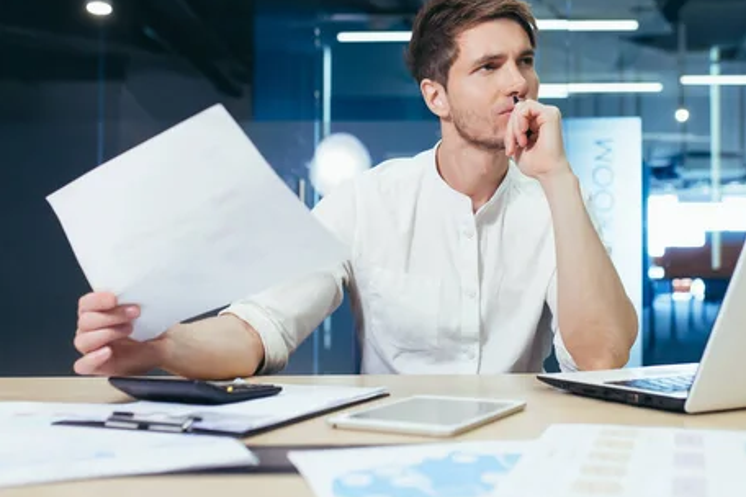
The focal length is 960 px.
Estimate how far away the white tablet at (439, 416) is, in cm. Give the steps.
Edge pixels: (330, 422), (524, 403)
True size ~ 20.4 cm
Size in the image = sqrt((524 - 330)**2 + (422 - 403)**2) = 195 px
Depth = focal length * true size / size in the image = 960 * 20.4 / 195 = 100.4 cm
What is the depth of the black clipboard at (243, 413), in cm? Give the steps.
Edge pixels: (62, 423), (386, 390)
True size ~ 32.5 cm
Size in the image = sqrt((386 - 62)**2 + (423 - 390)**2) = 326 px
Depth = focal length * true size / size in the image = 960 * 32.5 / 326 = 95.7 cm
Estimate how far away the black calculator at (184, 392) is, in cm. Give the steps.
Edge pixels: (108, 381), (279, 392)
True size ~ 20.0 cm
Size in the image = sqrt((279 - 108)**2 + (392 - 381)**2) = 171 px
Depth = focal length * true size / size in the image = 960 * 20.0 / 171 = 112.3 cm
